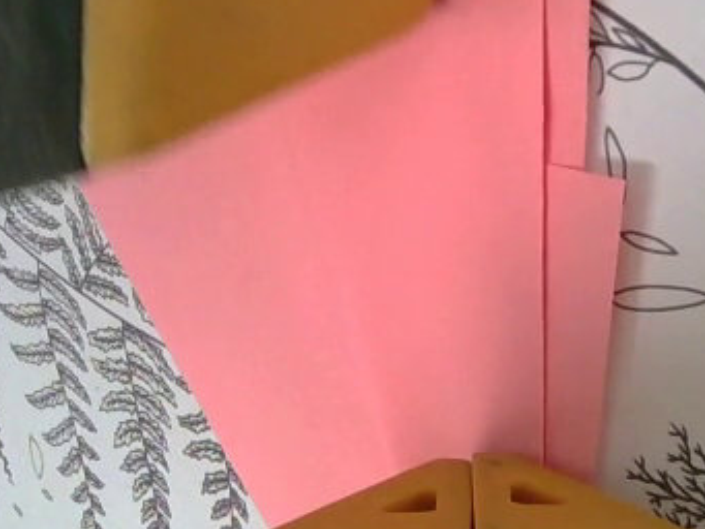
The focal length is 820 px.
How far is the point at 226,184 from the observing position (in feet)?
0.380

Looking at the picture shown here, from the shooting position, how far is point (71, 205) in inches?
5.60

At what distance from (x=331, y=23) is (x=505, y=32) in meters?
0.018

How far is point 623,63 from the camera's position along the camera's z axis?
74mm

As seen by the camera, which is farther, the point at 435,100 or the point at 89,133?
the point at 435,100

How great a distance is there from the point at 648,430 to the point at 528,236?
23 millimetres

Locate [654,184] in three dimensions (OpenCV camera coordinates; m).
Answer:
(0.029, -0.008, 0.075)

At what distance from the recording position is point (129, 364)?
140 millimetres

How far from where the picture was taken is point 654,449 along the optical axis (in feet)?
0.264

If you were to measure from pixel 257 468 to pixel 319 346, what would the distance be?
0.95 inches

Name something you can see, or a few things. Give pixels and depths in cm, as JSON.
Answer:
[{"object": "paper", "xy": [389, 269], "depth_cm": 9.8}]

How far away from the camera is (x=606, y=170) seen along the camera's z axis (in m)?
0.078

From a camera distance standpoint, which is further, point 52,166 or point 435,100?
point 435,100

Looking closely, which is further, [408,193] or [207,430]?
[207,430]

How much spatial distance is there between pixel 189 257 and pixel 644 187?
0.232 ft

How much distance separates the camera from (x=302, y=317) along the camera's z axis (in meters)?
0.111

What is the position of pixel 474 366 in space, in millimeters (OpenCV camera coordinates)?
(14, 11, 92)

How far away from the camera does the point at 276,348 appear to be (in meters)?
0.115
